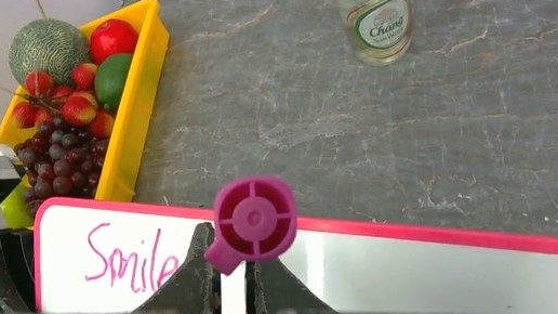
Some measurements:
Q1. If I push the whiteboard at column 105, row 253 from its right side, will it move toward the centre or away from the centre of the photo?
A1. Away from the centre.

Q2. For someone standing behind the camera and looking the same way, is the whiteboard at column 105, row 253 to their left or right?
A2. Left.

